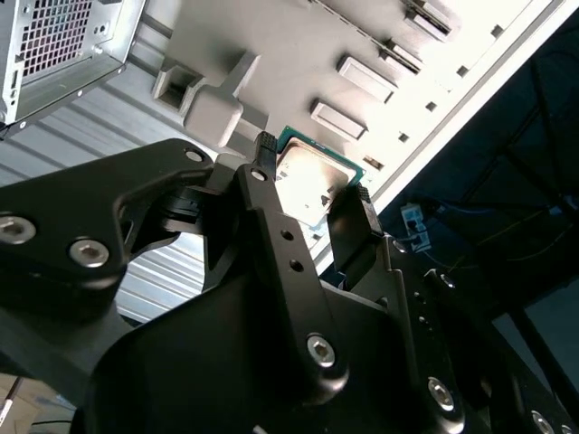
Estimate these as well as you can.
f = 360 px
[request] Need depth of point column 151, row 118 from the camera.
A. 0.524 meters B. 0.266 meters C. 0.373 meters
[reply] C
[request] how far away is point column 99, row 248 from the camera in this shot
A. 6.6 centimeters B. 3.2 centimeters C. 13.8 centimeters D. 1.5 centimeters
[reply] A
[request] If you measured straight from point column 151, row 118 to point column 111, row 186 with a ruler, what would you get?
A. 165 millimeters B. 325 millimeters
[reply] B
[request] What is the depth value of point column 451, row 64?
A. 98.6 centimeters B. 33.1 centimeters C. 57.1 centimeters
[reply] B
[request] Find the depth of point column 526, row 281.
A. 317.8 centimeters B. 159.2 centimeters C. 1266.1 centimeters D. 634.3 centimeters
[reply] B
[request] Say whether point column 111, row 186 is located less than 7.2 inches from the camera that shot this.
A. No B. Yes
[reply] B
